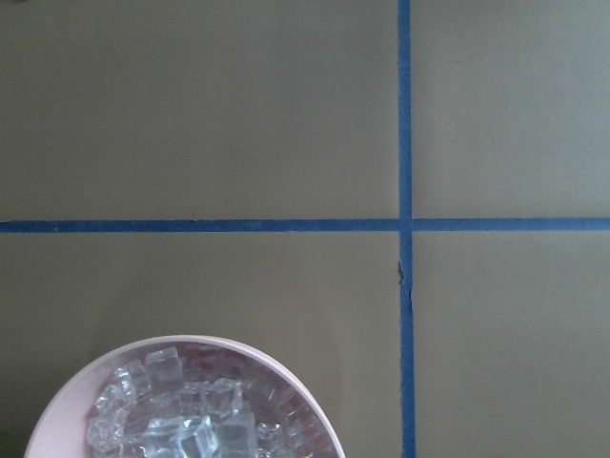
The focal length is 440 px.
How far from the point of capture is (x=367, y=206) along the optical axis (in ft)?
1.178

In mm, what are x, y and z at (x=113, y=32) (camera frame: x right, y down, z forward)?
(-164, -166, 375)

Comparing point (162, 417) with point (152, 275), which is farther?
point (152, 275)

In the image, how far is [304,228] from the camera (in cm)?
36.1

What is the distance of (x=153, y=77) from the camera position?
1.219 feet

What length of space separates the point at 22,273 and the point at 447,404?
36.7 centimetres

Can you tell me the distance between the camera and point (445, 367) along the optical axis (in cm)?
35.2

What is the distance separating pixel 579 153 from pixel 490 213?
0.086 m

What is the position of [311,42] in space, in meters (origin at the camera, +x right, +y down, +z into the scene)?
(0.004, -0.154, 0.366)

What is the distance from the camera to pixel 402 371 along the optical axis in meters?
0.353

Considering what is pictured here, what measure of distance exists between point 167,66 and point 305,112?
123mm

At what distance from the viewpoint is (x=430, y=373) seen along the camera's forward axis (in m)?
0.352

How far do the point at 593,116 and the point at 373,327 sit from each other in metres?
0.245

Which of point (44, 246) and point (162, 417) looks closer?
point (162, 417)

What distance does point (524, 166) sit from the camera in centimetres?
35.4

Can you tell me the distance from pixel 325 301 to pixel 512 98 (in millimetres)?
223

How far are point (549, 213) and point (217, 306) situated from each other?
10.94 inches

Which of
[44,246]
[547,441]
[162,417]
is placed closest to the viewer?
[162,417]

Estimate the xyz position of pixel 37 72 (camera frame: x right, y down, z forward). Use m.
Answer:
(-0.230, -0.133, 0.377)

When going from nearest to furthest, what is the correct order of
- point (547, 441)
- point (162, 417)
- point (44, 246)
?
1. point (162, 417)
2. point (547, 441)
3. point (44, 246)

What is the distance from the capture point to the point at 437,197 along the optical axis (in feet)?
1.170

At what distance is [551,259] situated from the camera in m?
0.351
